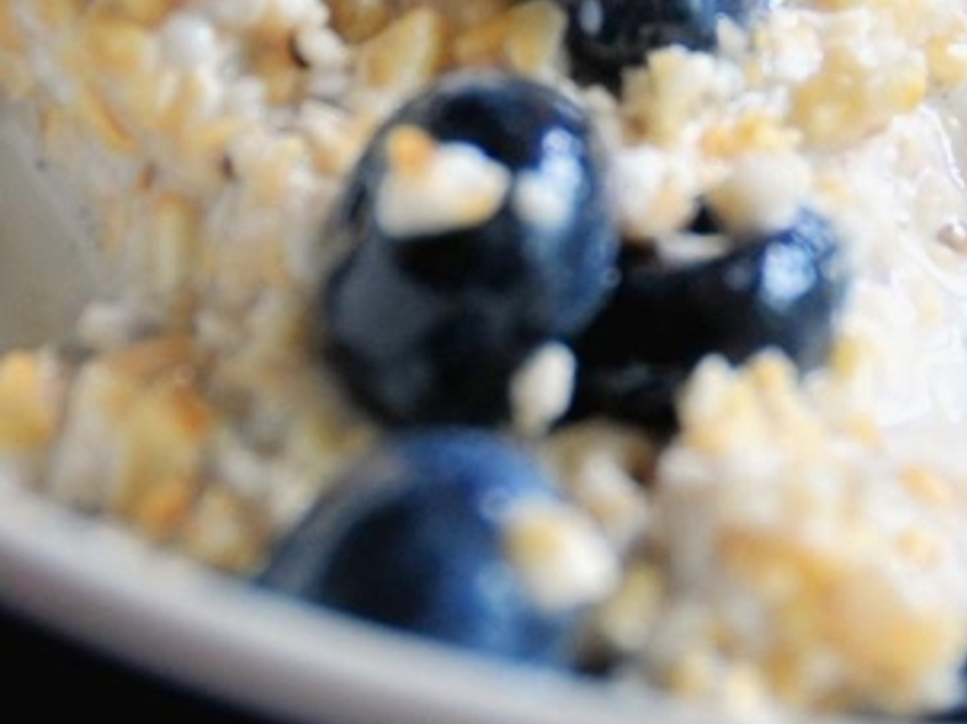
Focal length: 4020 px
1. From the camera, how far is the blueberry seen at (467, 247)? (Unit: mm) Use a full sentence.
Looking through the camera, the blueberry seen at (467, 247) is about 162mm away.
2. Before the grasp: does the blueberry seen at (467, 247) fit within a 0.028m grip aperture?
Yes.
